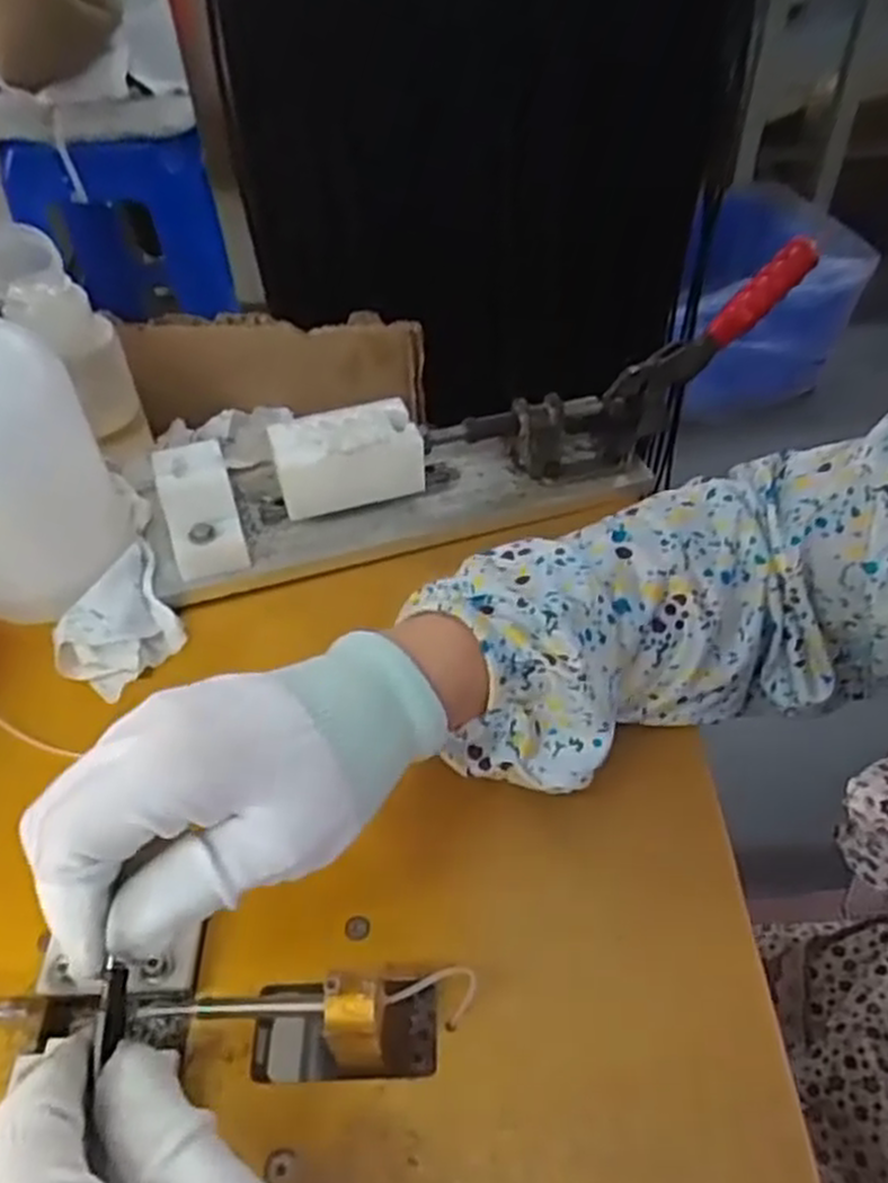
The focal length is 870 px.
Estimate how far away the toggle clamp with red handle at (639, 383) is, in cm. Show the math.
Edge pixels: (430, 448), (814, 246)
True span ≈ 22.7 cm
Span in the image = √((814 - 430)² + (448 - 246)²) = 434 px
Depth = focal length × true span / span in the image = 870 × 22.7 / 434 = 45.5 cm
